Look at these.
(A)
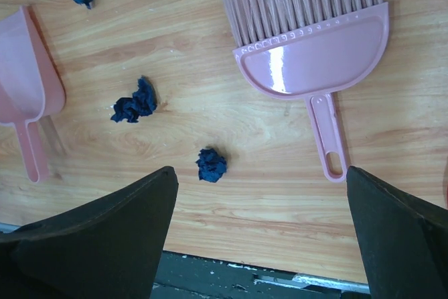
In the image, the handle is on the right.
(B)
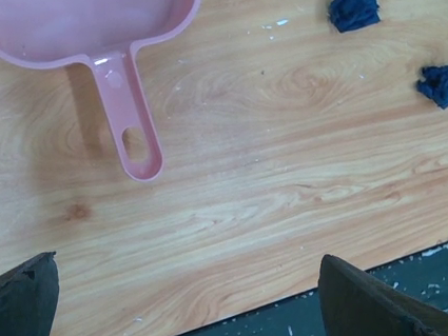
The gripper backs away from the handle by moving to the right.
